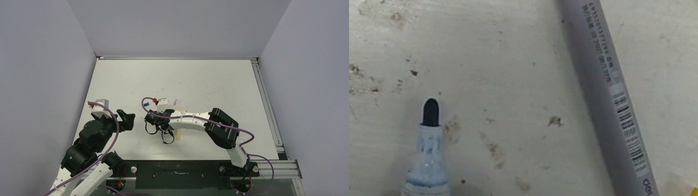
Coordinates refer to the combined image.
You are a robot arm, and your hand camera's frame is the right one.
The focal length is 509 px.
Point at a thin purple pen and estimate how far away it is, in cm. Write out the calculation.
Position in the image: (596, 66)
Endpoints: (576, 75), (618, 62)
Apparent size = √((618 − 576)² + (75 − 62)²) = 44 px
Actual size ≈ 1.2 cm
Distance from the camera = focal length × actual size / apparent size = 509 × 1.2 / 44 = 13.9 cm
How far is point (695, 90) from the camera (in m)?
0.155
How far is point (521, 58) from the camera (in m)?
0.151
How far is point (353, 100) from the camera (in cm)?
15.2
